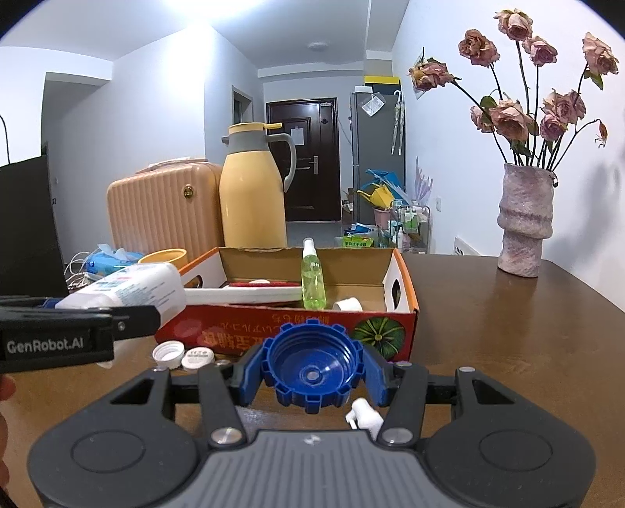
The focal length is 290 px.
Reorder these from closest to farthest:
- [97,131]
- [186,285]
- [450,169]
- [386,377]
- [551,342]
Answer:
1. [386,377]
2. [551,342]
3. [186,285]
4. [450,169]
5. [97,131]

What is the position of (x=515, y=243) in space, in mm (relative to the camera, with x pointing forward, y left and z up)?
(516, -435, 83)

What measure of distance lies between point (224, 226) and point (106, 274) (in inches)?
11.13

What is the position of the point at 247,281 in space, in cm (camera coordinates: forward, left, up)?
(53.9, 12.4, 0.2)

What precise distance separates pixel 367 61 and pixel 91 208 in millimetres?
4000

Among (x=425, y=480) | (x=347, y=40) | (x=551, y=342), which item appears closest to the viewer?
(x=425, y=480)

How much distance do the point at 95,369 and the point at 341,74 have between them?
4.989 metres

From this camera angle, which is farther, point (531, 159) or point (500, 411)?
point (531, 159)

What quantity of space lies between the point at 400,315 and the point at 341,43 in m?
4.158

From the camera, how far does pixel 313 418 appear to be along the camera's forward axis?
24.1 centimetres

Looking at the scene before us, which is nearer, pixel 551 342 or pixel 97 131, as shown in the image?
pixel 551 342

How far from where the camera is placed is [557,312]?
370 millimetres

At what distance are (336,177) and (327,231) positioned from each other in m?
0.995

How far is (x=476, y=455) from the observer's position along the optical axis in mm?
45

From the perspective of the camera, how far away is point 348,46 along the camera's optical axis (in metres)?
2.971

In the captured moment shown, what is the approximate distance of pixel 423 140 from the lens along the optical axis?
2026mm

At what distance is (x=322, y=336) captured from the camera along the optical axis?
14.5 cm

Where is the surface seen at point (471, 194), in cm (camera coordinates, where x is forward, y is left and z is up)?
(125.0, -78.7, 43.8)

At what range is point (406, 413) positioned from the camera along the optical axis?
0.217 ft

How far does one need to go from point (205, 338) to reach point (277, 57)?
452.4cm

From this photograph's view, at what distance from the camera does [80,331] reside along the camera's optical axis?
0.083 meters

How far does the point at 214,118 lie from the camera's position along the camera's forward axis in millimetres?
2622

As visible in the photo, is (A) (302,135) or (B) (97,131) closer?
(B) (97,131)
